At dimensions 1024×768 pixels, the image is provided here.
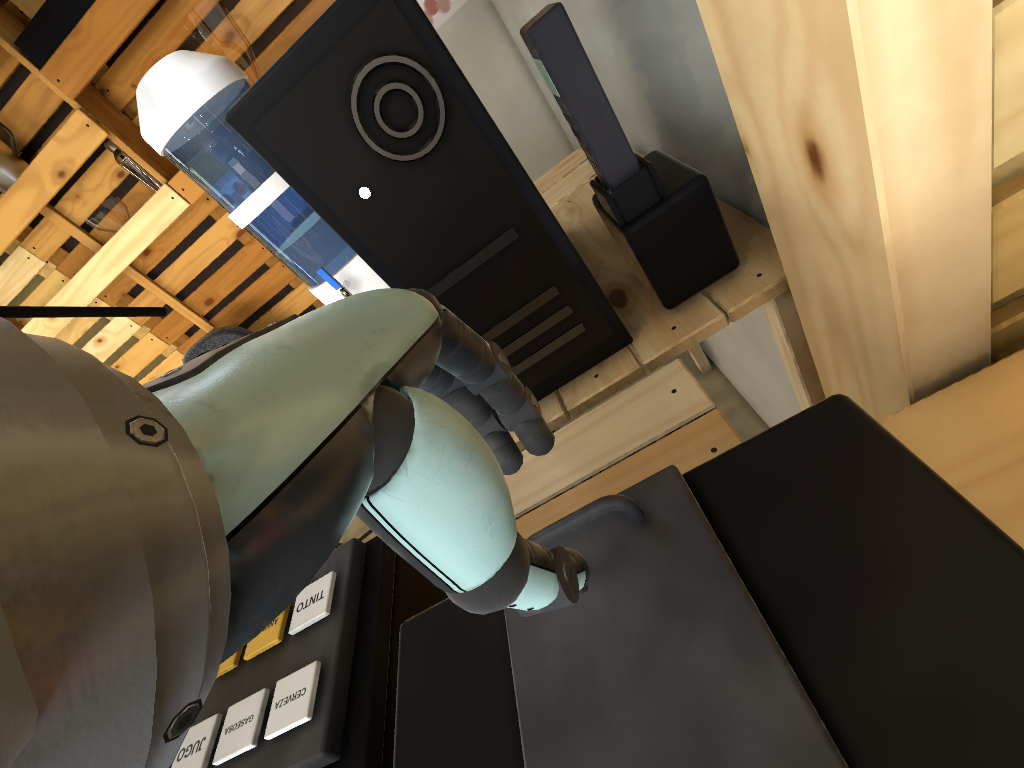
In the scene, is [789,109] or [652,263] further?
[652,263]

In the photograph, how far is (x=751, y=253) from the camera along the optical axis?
1.817 ft

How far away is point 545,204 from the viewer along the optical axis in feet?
1.511

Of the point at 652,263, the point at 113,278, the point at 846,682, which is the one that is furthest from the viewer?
the point at 113,278

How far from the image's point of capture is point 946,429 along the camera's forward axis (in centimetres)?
32.9

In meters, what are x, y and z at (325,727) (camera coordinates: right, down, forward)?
(-0.121, 0.222, 0.302)

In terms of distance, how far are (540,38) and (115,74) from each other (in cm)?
176.8

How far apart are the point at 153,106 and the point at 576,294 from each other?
35.12 inches

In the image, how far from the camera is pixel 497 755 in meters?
0.221

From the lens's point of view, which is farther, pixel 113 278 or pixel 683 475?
pixel 113 278

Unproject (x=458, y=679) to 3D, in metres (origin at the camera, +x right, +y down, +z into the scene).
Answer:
(-0.030, 0.163, 0.258)

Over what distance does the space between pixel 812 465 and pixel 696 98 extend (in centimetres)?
49.6

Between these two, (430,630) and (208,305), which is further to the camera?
(208,305)

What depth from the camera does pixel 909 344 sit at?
33.0 cm

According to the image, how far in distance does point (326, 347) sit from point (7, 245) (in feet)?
7.321

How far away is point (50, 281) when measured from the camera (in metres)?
1.787

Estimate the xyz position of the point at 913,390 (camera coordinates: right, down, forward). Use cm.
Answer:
(30.9, 0.5, 36.0)

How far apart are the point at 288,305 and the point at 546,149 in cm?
122.6

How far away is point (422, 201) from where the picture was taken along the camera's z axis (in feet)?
1.441

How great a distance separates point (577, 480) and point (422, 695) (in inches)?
10.58

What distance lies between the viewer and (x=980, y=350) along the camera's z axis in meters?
0.344

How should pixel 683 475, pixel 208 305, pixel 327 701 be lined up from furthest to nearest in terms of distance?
pixel 208 305, pixel 327 701, pixel 683 475

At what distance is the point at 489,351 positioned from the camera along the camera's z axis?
0.168 meters
